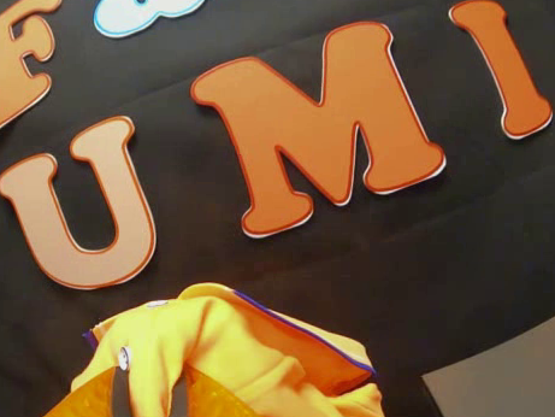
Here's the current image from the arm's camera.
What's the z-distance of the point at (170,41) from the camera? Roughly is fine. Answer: around 599 millimeters
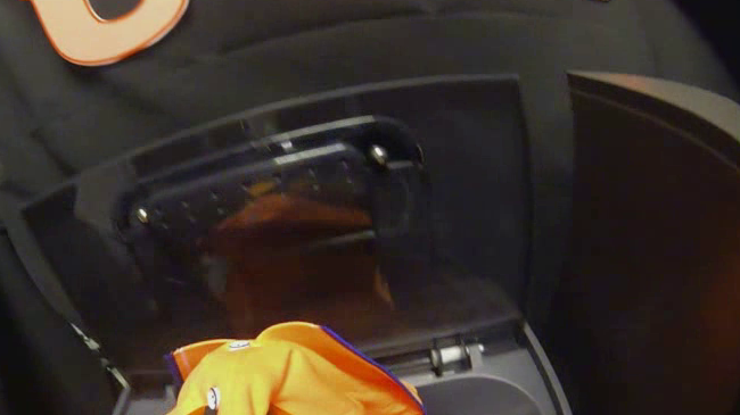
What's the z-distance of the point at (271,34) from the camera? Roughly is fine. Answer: around 473 millimeters
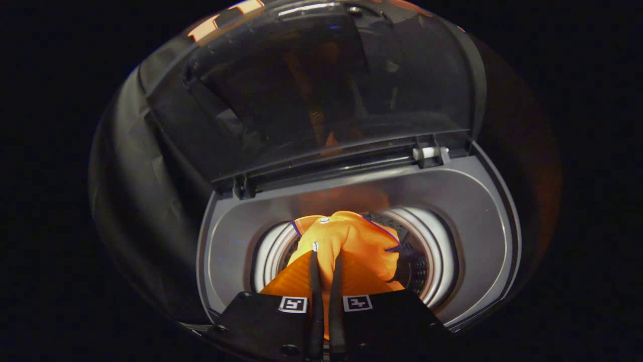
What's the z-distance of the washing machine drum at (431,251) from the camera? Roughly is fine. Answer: around 157 millimeters
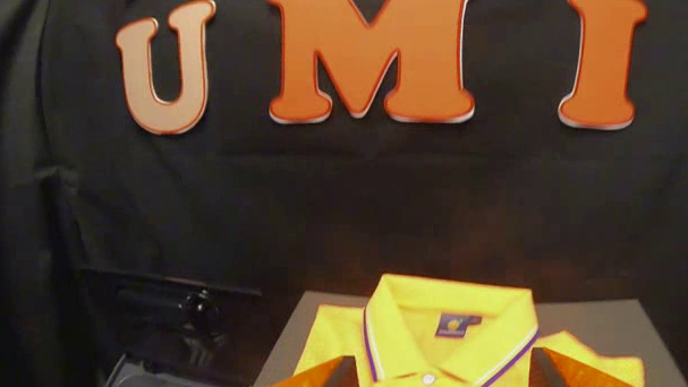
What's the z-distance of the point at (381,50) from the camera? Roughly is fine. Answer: around 578 millimeters
